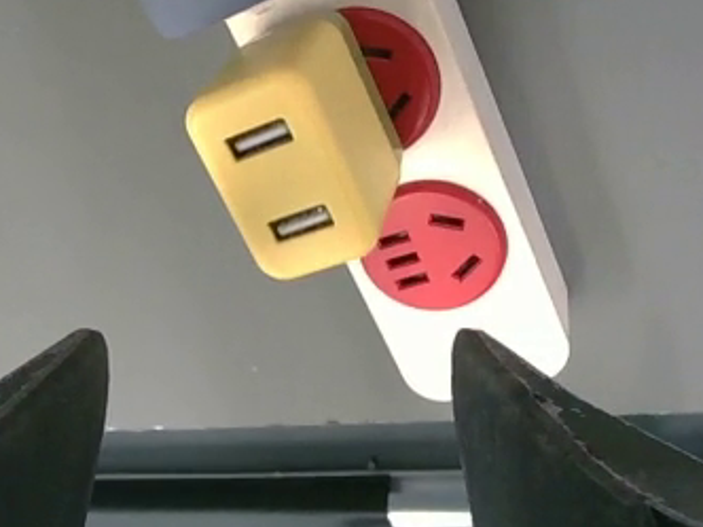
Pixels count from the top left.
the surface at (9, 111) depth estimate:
243 millimetres
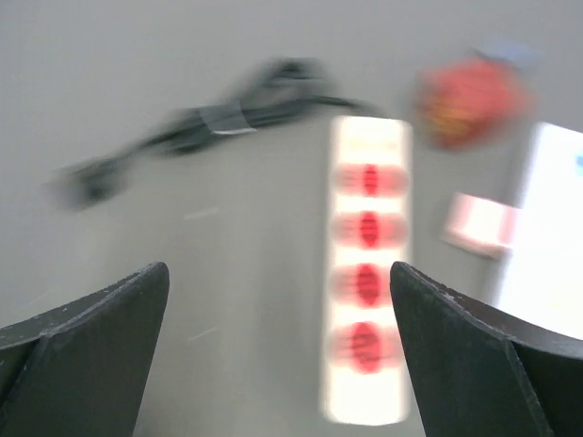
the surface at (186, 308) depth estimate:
304 millimetres
